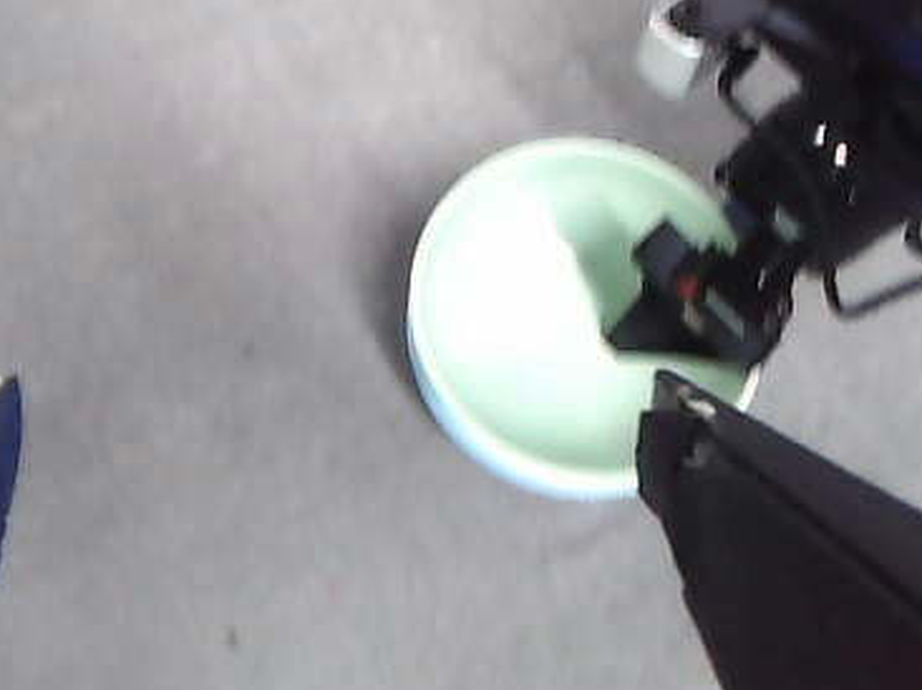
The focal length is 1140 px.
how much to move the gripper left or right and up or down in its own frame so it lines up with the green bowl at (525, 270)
It's 8.9 cm to the right and 15.2 cm down in the gripper's frame.
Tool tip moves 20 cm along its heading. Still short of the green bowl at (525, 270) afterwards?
Yes
